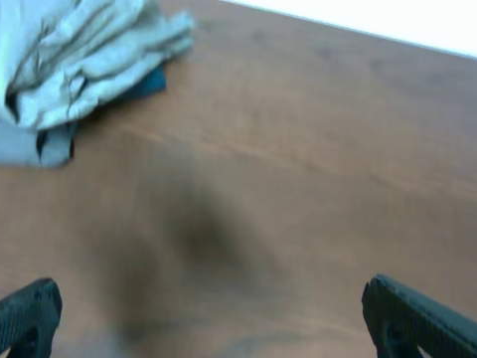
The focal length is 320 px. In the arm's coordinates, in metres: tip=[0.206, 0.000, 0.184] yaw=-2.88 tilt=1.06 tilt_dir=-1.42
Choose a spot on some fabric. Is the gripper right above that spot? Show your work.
Fabric: at (42, 59)
Spot straight below the gripper: below the image
Error right in the image: about -0.129 m
Error up in the image: about 0.211 m
Image right, in the arm's axes = (cos(yaw), sin(yaw)) = (cos(-2.88), sin(-2.88)) = (-0.966, -0.259)
Image up, in the arm's axes = (-sin(yaw), cos(yaw)) = (0.259, -0.966)
Move = error right * image right + error up * image up = -0.129 * (-0.966, -0.259) + 0.211 * (0.259, -0.966) = (0.179, -0.170) m
New position = tip + move = (0.206, 0.000) + (0.179, -0.170) = (0.385, -0.170) m
Distance to move = sqrt(0.179^2 + (-0.170)^2) = 0.247 m
Lined up (within 0.02 m)? 0.247 >= 0.02, so no
